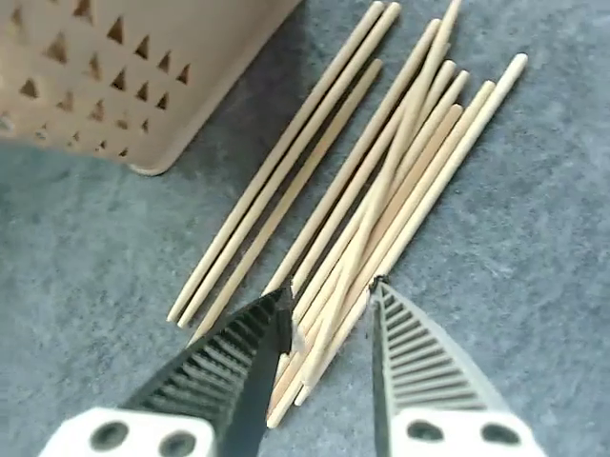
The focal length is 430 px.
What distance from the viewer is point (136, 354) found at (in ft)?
0.795

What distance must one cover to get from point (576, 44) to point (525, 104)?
32 mm

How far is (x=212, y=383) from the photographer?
8.9 cm

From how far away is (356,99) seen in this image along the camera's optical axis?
209mm

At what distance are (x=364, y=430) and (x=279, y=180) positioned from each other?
129mm

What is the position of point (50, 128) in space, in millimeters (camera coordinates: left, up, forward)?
(96, 37, 162)

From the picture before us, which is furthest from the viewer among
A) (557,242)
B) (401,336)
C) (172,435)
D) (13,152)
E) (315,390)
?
(13,152)

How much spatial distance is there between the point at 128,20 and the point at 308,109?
0.294 feet

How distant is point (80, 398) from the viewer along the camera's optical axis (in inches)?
9.93

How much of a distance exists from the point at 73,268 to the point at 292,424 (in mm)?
154

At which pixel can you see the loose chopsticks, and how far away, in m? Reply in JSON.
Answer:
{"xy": [381, 182], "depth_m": 0.202}

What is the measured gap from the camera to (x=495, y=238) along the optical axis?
0.194 metres

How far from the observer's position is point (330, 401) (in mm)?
213

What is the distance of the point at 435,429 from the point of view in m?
0.073

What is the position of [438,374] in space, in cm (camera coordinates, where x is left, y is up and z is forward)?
(-2.8, -3.1, 8.9)

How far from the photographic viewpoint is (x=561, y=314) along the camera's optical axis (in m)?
0.186

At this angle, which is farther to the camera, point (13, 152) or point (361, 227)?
point (13, 152)

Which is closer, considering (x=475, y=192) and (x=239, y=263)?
(x=475, y=192)
